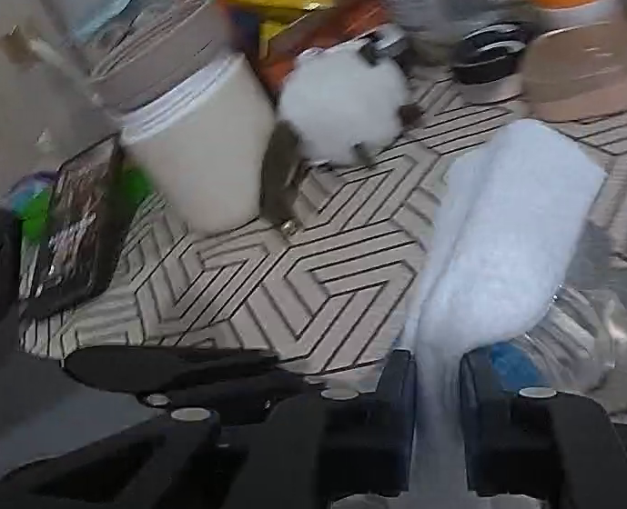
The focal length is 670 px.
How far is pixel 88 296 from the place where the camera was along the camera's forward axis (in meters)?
0.46

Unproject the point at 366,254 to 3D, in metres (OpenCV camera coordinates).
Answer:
(0.027, 0.000, 0.350)

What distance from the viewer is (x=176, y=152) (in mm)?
399

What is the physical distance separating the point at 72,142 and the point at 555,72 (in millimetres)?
465

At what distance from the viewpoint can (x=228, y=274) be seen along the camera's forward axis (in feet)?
1.32

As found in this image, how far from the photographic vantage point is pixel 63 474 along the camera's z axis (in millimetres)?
80

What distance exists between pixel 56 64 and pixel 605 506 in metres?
0.59

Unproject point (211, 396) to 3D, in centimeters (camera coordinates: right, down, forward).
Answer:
(-3.4, 4.6, 21.9)

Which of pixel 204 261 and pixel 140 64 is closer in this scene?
pixel 140 64

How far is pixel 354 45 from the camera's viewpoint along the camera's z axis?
1.399 ft

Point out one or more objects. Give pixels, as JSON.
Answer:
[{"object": "white cloth", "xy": [503, 219]}]

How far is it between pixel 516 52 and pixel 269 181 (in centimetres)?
16.9

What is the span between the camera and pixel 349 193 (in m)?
0.40

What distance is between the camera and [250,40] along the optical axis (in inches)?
19.25

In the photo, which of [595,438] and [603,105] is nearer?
[595,438]

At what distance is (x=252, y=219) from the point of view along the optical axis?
17.04 inches

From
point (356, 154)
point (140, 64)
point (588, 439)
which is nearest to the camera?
point (588, 439)

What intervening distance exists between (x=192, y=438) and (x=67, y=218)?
473 millimetres
